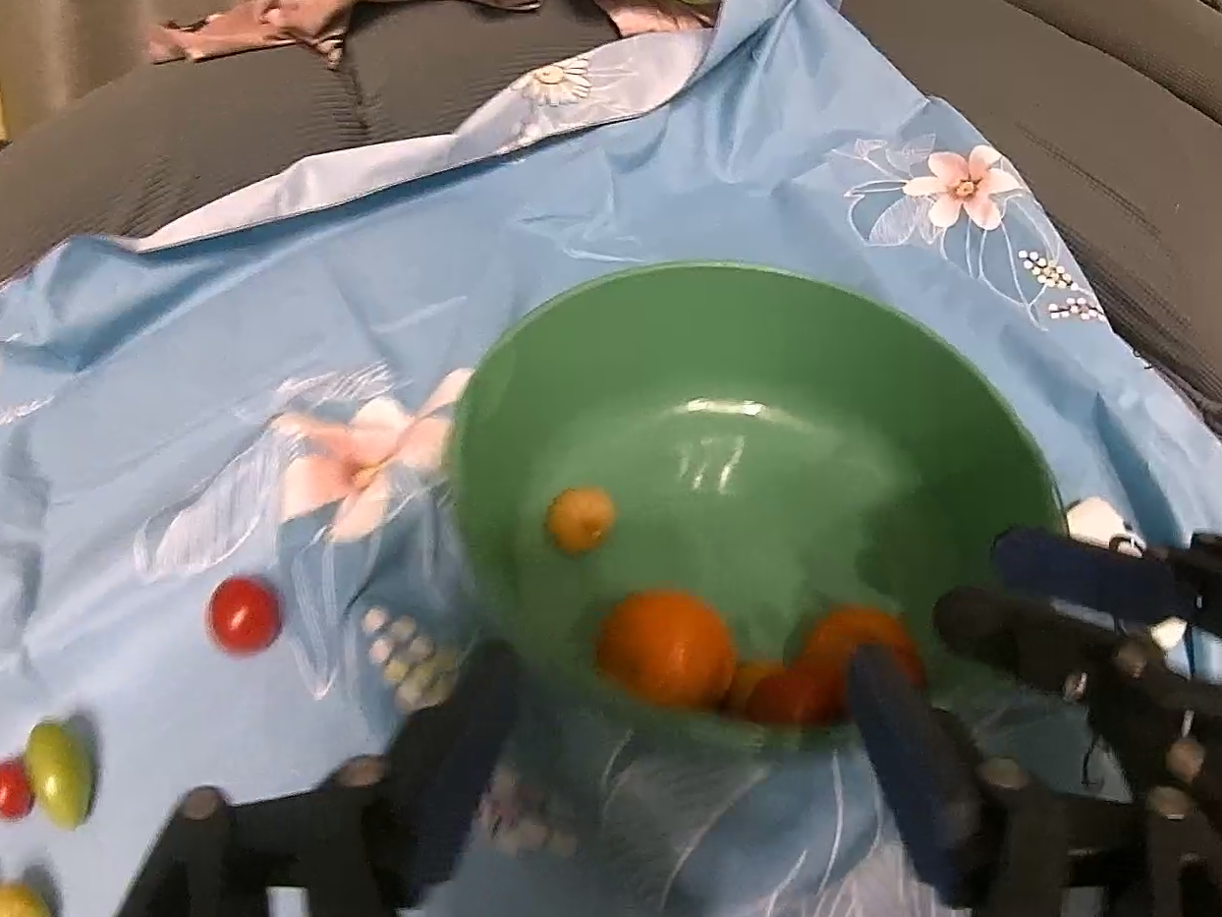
1. Teleop here, how wide is the yellow fruit @ (582, 515) so I can set the jaws?
1: 28 millimeters 2: 13 millimeters 3: 62 millimeters
1: 28 millimeters
2. what is distance of the yellow fruit @ (582, 515) to the camera
1: 522 millimeters 2: 229 millimeters 3: 346 millimeters
2: 229 millimeters
3. i need the depth for the red tomato @ (244, 608)
1: 265 millimeters 2: 180 millimeters 3: 390 millimeters 4: 122 millimeters
2: 180 millimeters
